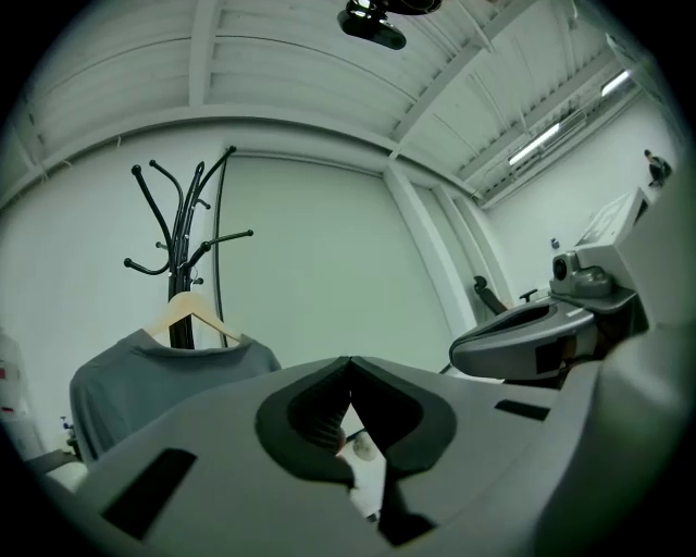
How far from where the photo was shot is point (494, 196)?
2.86 m

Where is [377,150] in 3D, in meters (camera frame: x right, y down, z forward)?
(0.323, -1.427, 1.560)

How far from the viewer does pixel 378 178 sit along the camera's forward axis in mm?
1692

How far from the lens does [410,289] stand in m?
1.25

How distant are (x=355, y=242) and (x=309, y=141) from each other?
0.98 metres

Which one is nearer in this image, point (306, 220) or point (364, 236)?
point (306, 220)

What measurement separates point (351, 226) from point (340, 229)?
0.10 meters

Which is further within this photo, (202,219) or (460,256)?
(460,256)

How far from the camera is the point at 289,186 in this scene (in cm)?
109.5

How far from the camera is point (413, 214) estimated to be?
58.51 inches

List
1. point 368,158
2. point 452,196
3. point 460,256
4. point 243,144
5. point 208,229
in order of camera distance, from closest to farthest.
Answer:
point 208,229 → point 243,144 → point 368,158 → point 460,256 → point 452,196

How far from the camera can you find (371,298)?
41.65 inches

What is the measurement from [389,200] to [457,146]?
5.382ft

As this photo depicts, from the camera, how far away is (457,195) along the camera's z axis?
98.15 inches

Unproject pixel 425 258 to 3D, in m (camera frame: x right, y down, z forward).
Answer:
(0.713, -0.179, 1.440)

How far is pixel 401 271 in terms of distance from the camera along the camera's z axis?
128.1 cm

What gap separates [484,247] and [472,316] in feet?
5.86

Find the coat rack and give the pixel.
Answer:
[185,277]
